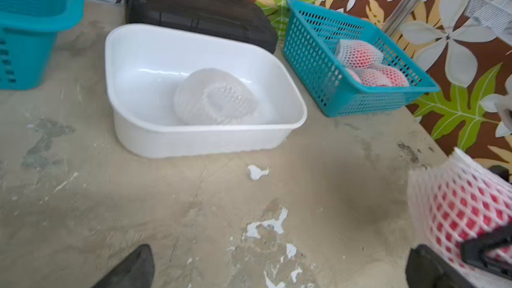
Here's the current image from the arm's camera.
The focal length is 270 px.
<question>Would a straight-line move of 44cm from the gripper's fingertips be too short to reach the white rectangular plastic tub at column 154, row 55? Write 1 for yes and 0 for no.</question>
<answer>0</answer>
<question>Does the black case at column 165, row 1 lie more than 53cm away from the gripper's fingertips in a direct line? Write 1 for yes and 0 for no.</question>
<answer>0</answer>
